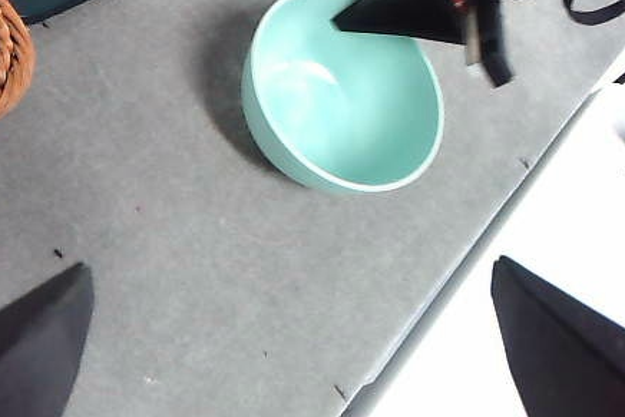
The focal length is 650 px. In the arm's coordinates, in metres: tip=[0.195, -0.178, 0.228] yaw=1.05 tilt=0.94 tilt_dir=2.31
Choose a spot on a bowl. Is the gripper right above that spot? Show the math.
Bowl: at (343, 106)
Spot straight below the gripper: (118, 404)
Gap right in the image ~ 0.112 m
Gap up in the image ~ 0.173 m
Image right, in the arm's axes = (cos(yaw), sin(yaw)) = (cos(1.05), sin(1.05)) = (0.498, 0.867)
Image up, in the arm's axes = (-sin(yaw), cos(yaw)) = (-0.867, 0.498)
Move = gap right * image right + gap up * image up = 0.112 * (0.498, 0.867) + 0.173 * (-0.867, 0.498) = (-0.094, 0.183) m
New position = tip + move = (0.195, -0.178) + (-0.094, 0.183) = (0.101, 0.005) m
Distance to move = sqrt((-0.094)**2 + 0.183**2) = 0.206 m
Lined up (within 0.02 m)? 0.206 >= 0.02, so no
